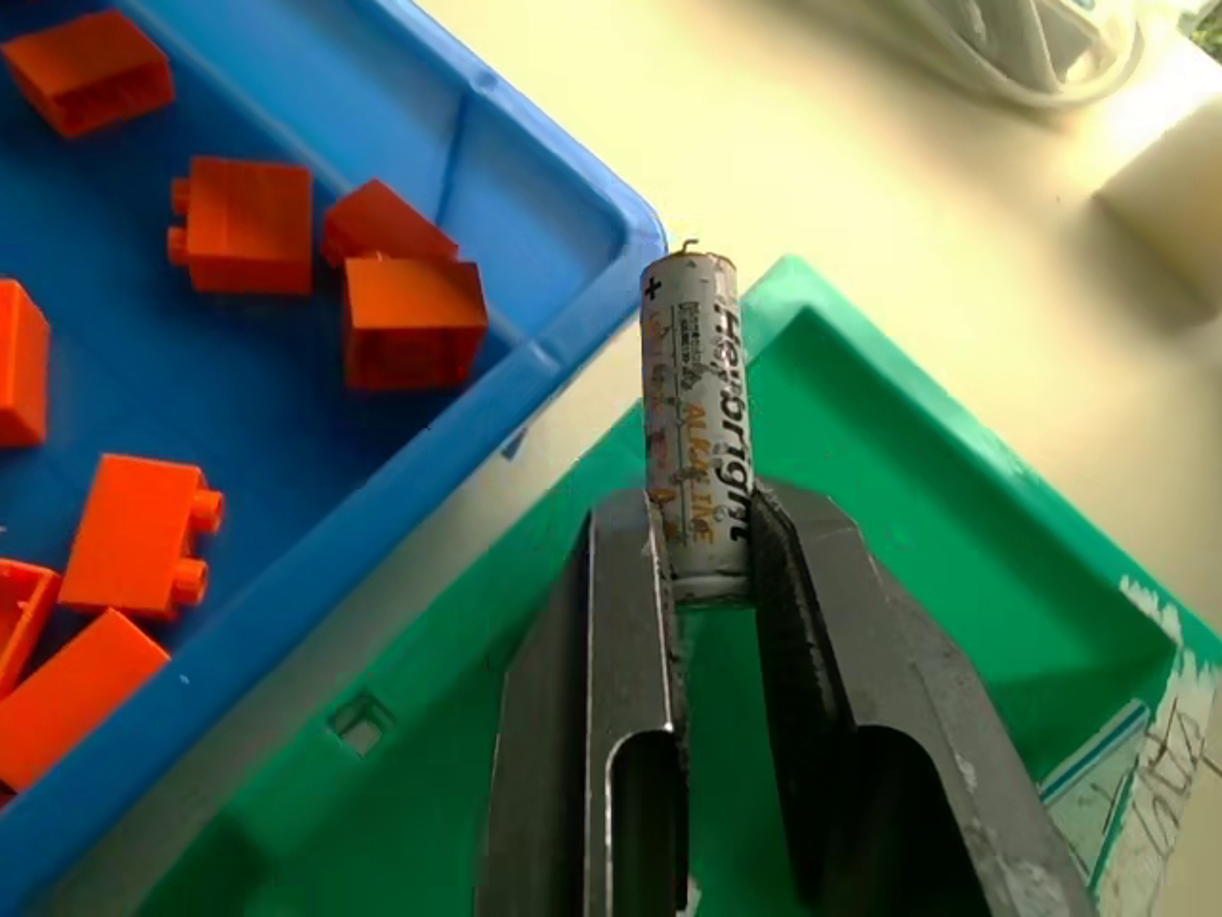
Prompt: will need to grip the battery, how wide is it
Give it in m.
Response: Somewhere near 0.014 m.

Prompt: Depth reading at the battery? Give it in m.
Response: 0.095 m or so.

